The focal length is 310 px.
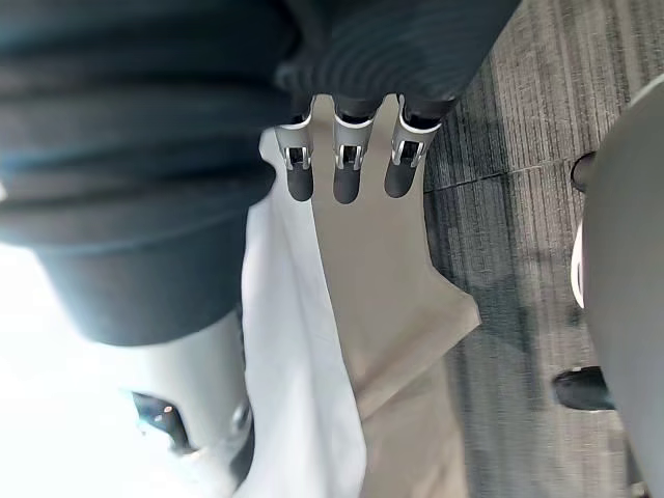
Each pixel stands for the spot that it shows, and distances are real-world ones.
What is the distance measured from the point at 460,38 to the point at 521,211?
34.75 inches

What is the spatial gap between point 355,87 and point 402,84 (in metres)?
0.011

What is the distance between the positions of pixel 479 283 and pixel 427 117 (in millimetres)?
844

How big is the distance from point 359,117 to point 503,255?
83.4 cm

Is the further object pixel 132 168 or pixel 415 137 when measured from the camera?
pixel 415 137

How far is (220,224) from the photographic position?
61 millimetres

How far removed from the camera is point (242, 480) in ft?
0.317

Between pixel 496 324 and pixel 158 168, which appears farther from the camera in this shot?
pixel 496 324

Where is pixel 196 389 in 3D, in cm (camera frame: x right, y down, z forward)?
(-2.9, 2.9, 7.1)

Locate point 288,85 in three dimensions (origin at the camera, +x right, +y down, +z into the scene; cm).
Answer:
(-0.7, -3.4, 6.0)

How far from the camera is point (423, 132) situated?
0.127 m

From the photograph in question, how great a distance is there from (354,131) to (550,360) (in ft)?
3.071

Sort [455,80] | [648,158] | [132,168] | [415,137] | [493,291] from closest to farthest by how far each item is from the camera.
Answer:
[132,168], [455,80], [415,137], [648,158], [493,291]

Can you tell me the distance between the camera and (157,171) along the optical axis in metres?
0.051

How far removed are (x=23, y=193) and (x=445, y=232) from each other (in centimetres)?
92.0

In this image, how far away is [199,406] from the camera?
74mm

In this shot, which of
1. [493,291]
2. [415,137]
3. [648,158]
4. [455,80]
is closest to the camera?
[455,80]

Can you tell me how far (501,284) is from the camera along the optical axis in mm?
835

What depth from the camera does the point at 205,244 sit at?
61mm

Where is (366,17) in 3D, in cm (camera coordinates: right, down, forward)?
(0.7, -4.2, 5.4)

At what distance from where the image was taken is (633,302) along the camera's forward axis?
19.5 centimetres

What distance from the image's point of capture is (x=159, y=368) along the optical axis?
0.220ft
